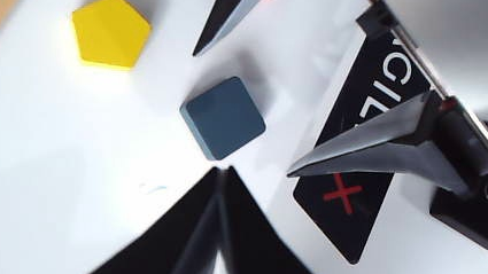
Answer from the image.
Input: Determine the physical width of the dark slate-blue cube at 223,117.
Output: 4 centimetres.
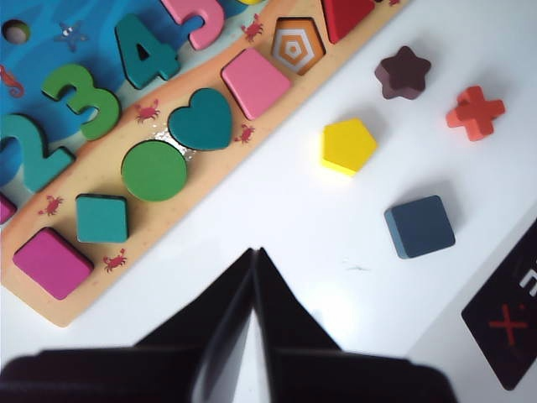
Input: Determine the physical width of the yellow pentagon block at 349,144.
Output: 4 centimetres.
